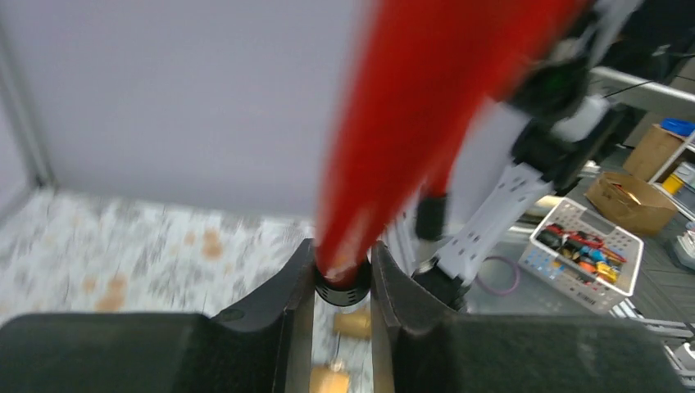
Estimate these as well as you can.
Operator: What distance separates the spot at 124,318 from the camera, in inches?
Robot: 1.4 in
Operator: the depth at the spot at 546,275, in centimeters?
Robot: 78.9 cm
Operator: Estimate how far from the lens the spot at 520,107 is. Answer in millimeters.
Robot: 299 mm
